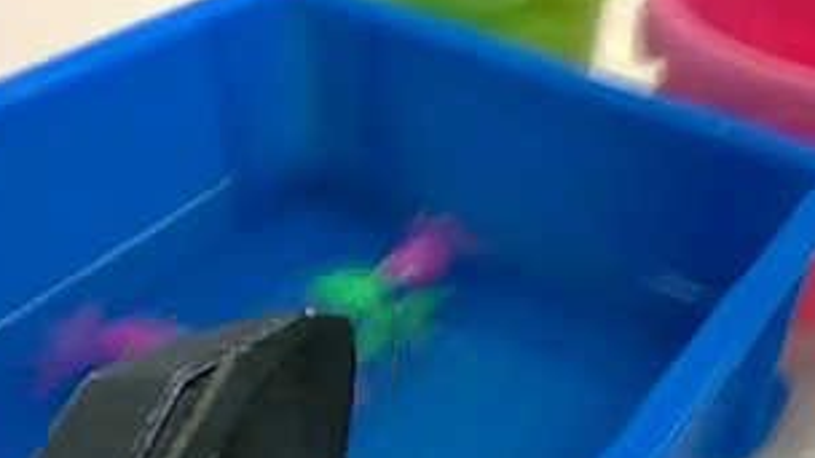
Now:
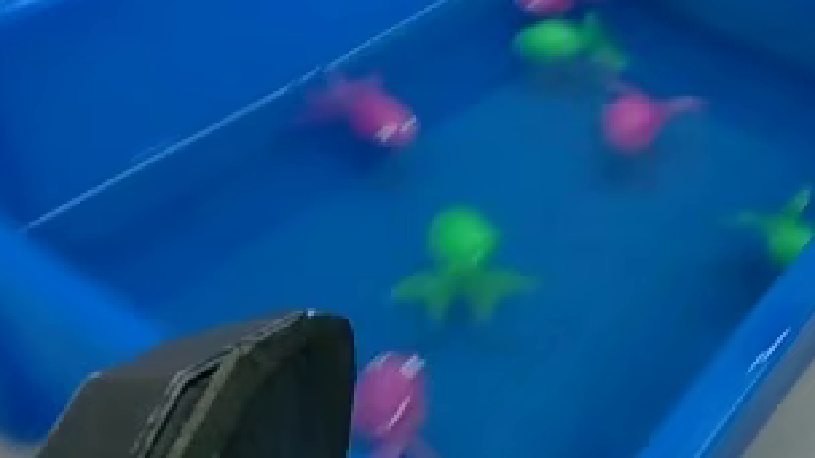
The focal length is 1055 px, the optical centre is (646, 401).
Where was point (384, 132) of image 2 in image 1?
hidden
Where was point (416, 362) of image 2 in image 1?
out of view
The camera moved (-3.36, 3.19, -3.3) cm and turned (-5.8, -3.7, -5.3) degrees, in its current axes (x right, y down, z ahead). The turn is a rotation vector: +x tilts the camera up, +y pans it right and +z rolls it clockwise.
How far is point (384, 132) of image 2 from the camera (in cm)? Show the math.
Same point in image 1: hidden, so can't triangulate
Estimated depth ≈ 31.3 cm
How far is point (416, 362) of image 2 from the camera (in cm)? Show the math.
Same point in image 1: out of view, so can't triangulate
Estimated depth ≈ 25.8 cm
